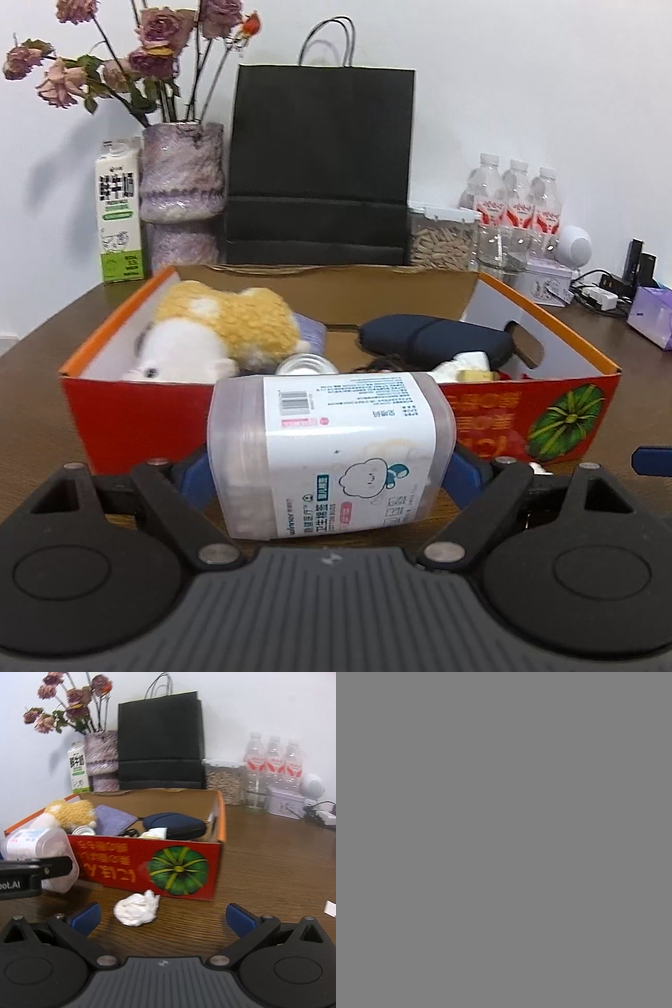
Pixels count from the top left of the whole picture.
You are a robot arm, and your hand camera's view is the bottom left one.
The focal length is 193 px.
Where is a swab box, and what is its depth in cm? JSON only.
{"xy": [37, 850], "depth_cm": 14.5}
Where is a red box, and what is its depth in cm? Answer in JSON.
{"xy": [143, 868], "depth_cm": 19.3}
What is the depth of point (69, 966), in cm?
4.8
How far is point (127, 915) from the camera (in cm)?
17.3
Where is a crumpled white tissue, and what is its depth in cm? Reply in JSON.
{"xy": [137, 909], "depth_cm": 17.3}
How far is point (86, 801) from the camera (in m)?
0.31
